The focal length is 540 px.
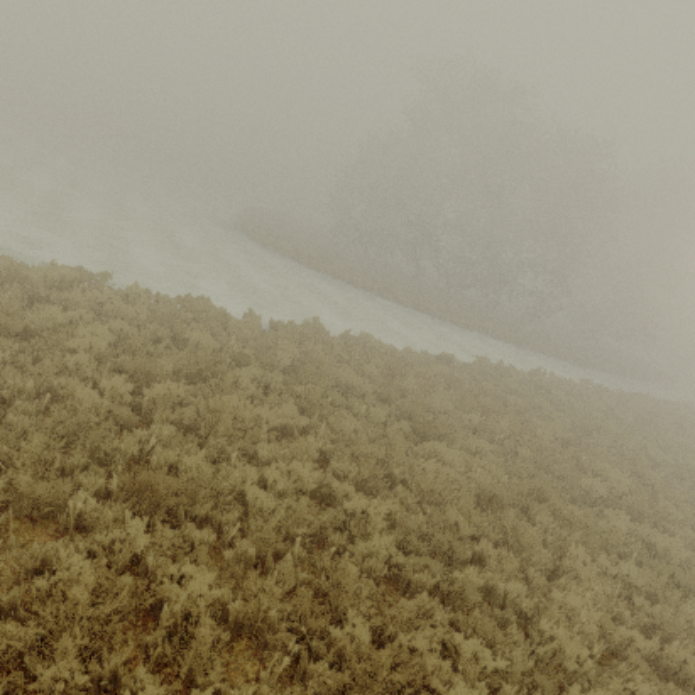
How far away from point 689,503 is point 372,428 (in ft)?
31.3

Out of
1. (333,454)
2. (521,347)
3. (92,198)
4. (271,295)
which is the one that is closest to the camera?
(333,454)

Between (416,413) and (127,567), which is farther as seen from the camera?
(416,413)

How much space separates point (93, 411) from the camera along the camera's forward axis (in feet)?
23.0

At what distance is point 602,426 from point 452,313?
54.9 ft

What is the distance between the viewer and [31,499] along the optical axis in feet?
17.8

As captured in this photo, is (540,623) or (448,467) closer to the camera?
(540,623)

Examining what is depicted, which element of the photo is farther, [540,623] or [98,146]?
[98,146]

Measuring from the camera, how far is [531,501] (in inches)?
401

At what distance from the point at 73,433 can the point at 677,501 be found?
13.8 m

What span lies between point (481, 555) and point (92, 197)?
92.5 feet

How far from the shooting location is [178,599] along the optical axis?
4.61 metres

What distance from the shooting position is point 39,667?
3.68 metres

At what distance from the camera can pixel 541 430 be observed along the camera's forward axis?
15.0m

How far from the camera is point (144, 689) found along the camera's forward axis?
394 cm

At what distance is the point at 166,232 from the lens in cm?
2717

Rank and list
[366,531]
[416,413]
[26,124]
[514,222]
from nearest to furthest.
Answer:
1. [366,531]
2. [416,413]
3. [514,222]
4. [26,124]

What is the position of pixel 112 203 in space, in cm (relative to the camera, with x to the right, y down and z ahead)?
(-1233, -740, 2930)

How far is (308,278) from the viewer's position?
29.8 m

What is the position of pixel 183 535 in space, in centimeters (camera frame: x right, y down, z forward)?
(-183, 211, 587)
